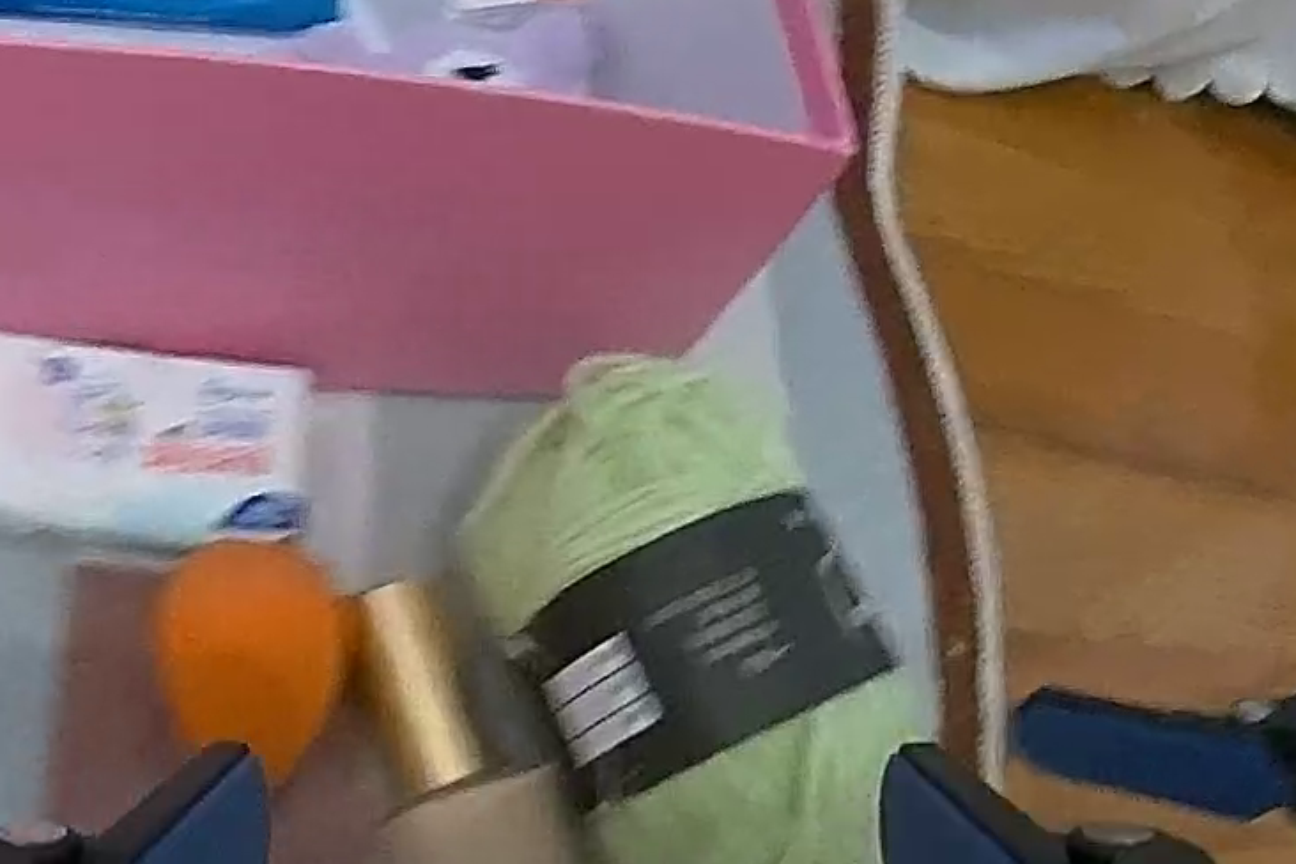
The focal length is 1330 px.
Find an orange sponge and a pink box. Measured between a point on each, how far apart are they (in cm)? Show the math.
Orange sponge: at (250, 661), depth ≈ 25.0 cm
Pink box: at (126, 218), depth ≈ 24.4 cm
Offset across the image ≈ 8.9 cm
Depth offset = 25.0 - 24.4 = 0.6 cm
Distance = sqrt(offset across the image^2 + depth offset^2) = sqrt(8.9^2 + 0.6^2) = 8.9 cm
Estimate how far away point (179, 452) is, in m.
0.275
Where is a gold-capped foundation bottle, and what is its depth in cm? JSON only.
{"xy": [489, 856], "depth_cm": 24.7}
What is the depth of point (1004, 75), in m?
0.470
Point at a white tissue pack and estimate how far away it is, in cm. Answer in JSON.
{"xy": [117, 448], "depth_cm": 27.0}
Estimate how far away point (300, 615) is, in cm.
25.6
